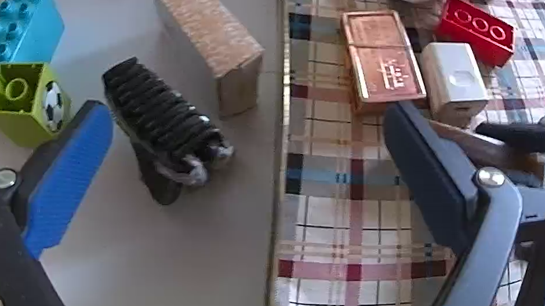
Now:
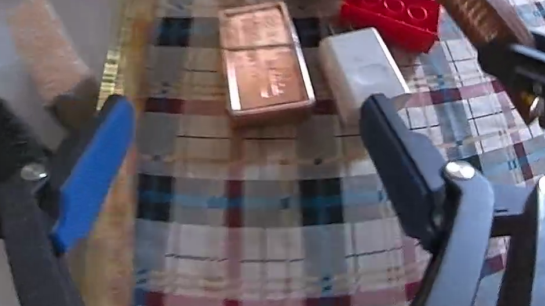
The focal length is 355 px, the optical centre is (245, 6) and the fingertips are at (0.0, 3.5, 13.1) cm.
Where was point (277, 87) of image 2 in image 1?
[398, 81]
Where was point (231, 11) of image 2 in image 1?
[352, 13]
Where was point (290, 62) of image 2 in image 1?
[405, 62]
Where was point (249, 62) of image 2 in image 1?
[372, 59]
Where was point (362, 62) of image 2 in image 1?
[456, 68]
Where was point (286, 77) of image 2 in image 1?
[404, 73]
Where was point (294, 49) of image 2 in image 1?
[407, 51]
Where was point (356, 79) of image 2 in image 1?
[451, 82]
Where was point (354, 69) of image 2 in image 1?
[450, 74]
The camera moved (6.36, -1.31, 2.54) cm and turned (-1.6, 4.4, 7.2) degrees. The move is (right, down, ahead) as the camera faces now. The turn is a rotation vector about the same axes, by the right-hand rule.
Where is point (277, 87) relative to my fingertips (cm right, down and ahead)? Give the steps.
Match in image 1: (398, 81)
Lens distortion: too large to triangulate
Depth ≈ 17.7 cm
Right of the camera ≈ 1.6 cm
Down from the camera ≈ 4.2 cm
Offset = (right, down, depth) - fingertips = (1.6, 4.2, 17.7) - (0.0, 3.5, 13.1) = (1.6, 0.7, 4.6) cm
If I closed now, would that point be between the fingertips? no
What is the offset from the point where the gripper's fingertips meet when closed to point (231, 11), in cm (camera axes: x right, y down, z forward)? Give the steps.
Match in image 1: (352, 13)
Lens distortion: small
Corrected for the turn = (352, 13) rotated by (1.6, -4.4, -7.2) degrees = (322, -8)
Disparity in x = 322 - 231 = 91 px
Pixels from centre = 322 - 245 = 77 px
Depth = (focal length × move right - pixels from centre × move ahead) / disparity = (355 × 6.36 - 77 × 2.54) / 91 = (2257.8 - 195.58) / 91 = 2062.22 / 91 = 22.7 cm
Right of the camera = (x - centre x) × depth / focal length = (231 - 245) × 22.7 / 355 = -0.9 cm
Down from the camera = (y - centre y) × depth / focal length = (11 - 6) × 22.7 / 355 = 0.3 cm
Offset = (right, down, depth) - fingertips = (-0.9, 0.3, 22.7) - (0.0, 3.5, 13.1) = (-0.9, -3.2, 9.6) cm
If I closed now, would that point be between the fingertips? no
